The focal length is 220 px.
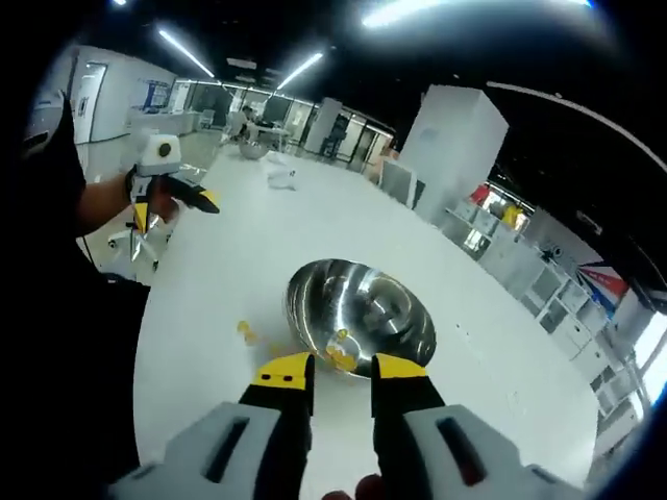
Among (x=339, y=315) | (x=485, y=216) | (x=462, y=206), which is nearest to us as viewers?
(x=339, y=315)

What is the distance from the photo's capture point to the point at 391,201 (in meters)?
1.377

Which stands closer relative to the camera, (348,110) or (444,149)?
(444,149)

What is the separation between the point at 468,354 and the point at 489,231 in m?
2.305

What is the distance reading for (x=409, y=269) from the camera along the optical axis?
0.615m

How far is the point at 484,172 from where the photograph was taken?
9.506 ft

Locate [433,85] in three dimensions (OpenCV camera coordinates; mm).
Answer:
(1480, -2782, 2700)

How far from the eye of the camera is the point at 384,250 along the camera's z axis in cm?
66.0

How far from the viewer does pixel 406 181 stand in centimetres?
139.0

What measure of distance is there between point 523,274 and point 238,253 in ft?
7.833

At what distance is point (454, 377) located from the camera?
30.6 centimetres

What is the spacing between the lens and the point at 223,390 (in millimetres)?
179

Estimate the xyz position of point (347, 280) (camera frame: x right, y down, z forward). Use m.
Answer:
(0.004, 0.044, 0.327)

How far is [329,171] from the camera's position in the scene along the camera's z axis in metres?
1.560

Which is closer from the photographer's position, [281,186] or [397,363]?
[397,363]

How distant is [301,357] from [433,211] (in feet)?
10.038

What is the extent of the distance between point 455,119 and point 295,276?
332.8cm
